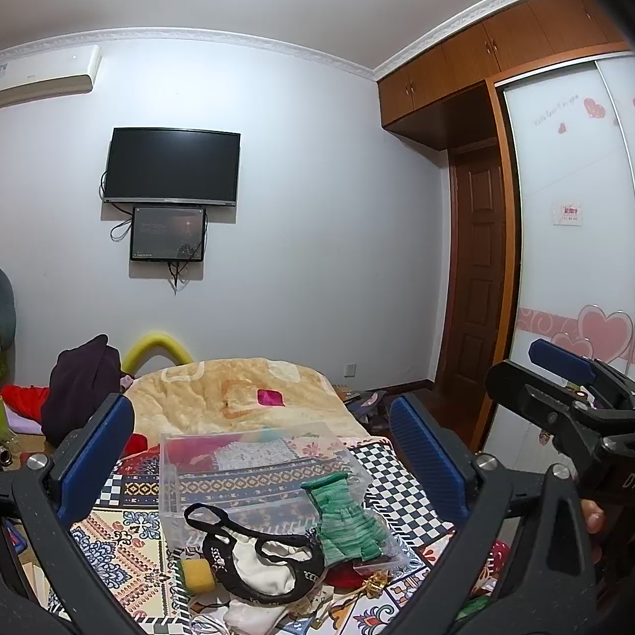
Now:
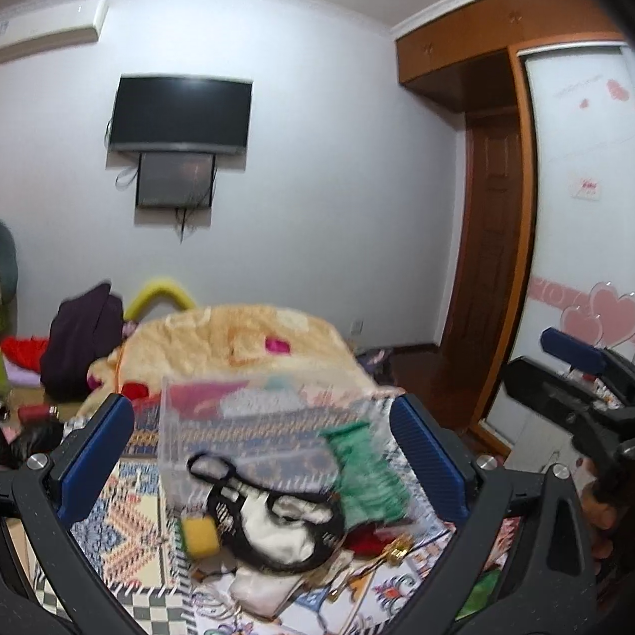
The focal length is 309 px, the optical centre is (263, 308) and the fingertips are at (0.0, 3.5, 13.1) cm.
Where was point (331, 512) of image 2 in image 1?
[312, 552]
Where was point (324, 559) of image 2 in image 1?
[305, 592]
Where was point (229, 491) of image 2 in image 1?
[222, 536]
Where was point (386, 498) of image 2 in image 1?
[363, 539]
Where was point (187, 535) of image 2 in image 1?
[186, 573]
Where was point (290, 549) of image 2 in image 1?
[276, 584]
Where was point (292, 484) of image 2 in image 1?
[280, 529]
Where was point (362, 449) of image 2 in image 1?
[339, 498]
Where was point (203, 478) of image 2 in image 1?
[199, 525]
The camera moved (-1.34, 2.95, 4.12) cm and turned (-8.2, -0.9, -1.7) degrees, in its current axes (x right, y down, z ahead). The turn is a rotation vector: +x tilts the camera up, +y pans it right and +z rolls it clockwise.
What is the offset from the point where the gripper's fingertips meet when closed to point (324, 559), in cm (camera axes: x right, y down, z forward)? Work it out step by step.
Match in image 1: (305, 592)
Lens distortion: too large to triangulate
Depth by eye ≈ 18.1 cm
Right of the camera ≈ 4.9 cm
Down from the camera ≈ 20.0 cm
Offset = (right, down, depth) - fingertips = (4.9, 20.0, 18.1) - (0.0, 3.5, 13.1) = (4.9, 16.5, 5.0) cm
Would closing now pinch that exact spot? no
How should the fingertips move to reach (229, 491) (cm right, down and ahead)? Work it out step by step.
Match in image 1: (222, 536)
Lens distortion: too large to triangulate
Depth by eye ≈ 23.6 cm
Right of the camera ≈ -2.9 cm
Down from the camera ≈ 16.1 cm
Offset = (right, down, depth) - fingertips = (-2.9, 16.1, 23.6) - (0.0, 3.5, 13.1) = (-2.9, 12.6, 10.5) cm
Would closing now pinch that exact spot? no
